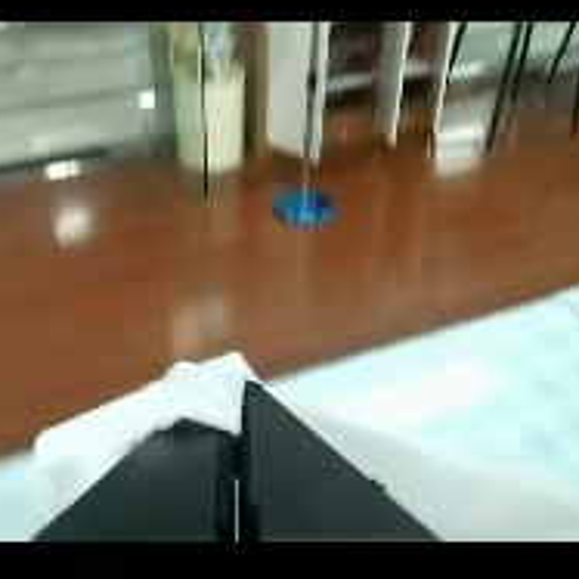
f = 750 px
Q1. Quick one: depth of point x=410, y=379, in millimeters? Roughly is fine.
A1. 1026 mm

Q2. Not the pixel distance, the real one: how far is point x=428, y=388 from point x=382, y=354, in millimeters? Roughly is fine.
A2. 87 mm

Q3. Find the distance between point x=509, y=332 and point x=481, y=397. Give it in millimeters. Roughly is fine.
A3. 156 mm

